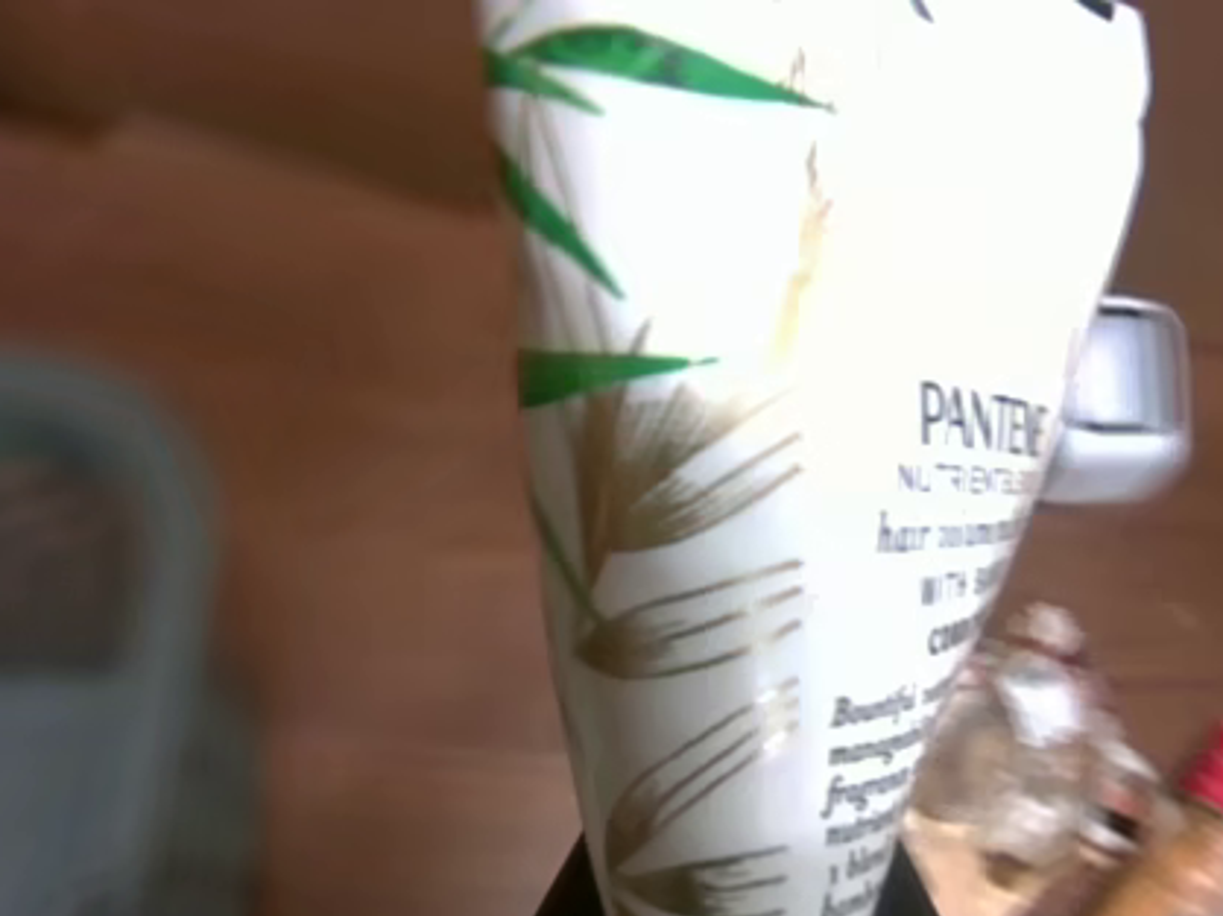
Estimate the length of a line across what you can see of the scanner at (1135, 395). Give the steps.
Physical span ≈ 13.6 cm
Edges: (1109, 500), (1158, 304)
Span in the image = √((1158 − 1109)² + (500 − 304)²) = 202 px
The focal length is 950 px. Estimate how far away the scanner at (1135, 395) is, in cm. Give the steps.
Distance from the camera = focal length × physical span / span in the image = 950 × 13.6 / 202 = 64.0 cm
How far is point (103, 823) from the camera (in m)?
0.465
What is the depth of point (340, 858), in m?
0.503
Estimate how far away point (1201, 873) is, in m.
0.549
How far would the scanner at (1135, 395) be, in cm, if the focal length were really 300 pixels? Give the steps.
Distance from the camera = focal length × physical span / span in the image = 300 × 13.6 / 202 = 20.2 cm
